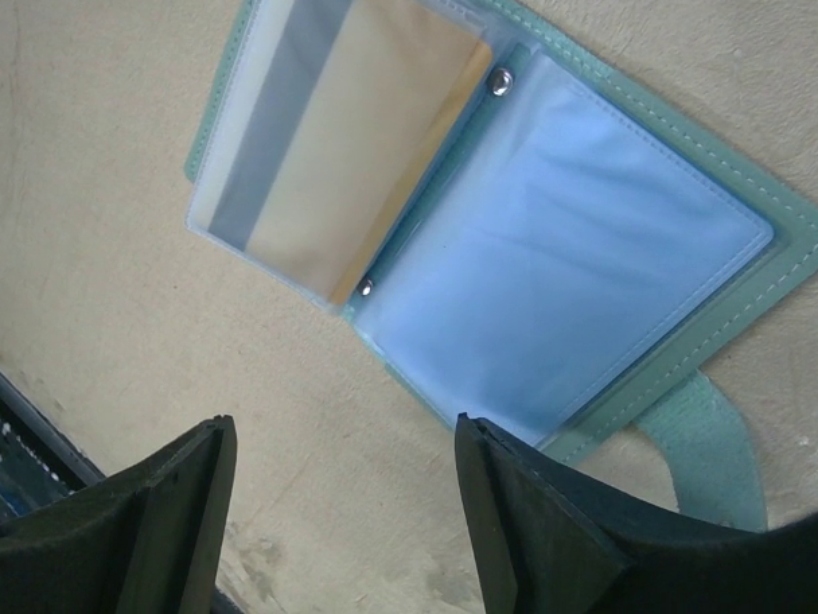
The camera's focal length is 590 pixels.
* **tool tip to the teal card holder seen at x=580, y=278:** 2.8 inches
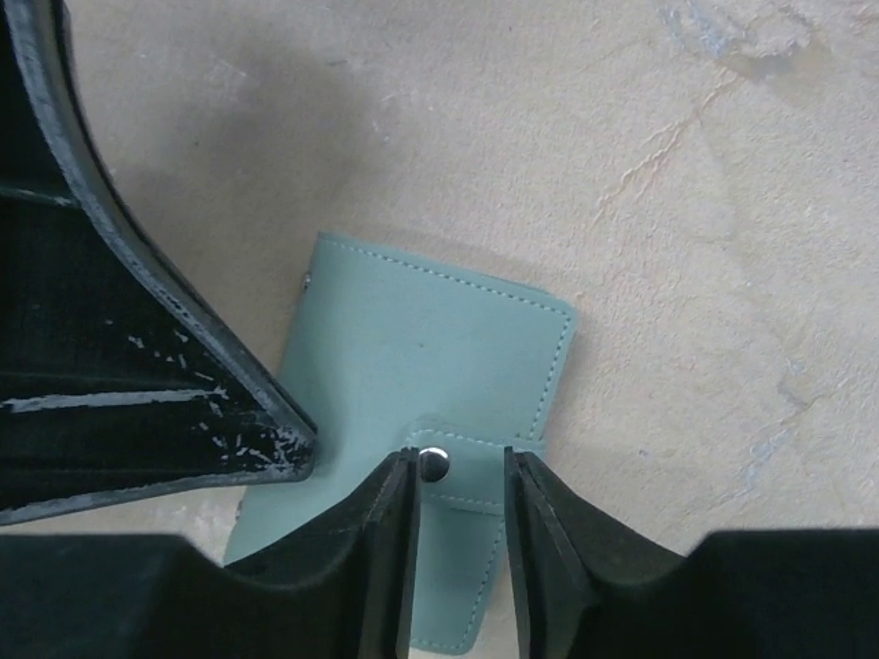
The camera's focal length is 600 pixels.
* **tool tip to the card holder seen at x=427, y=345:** 1.6 inches
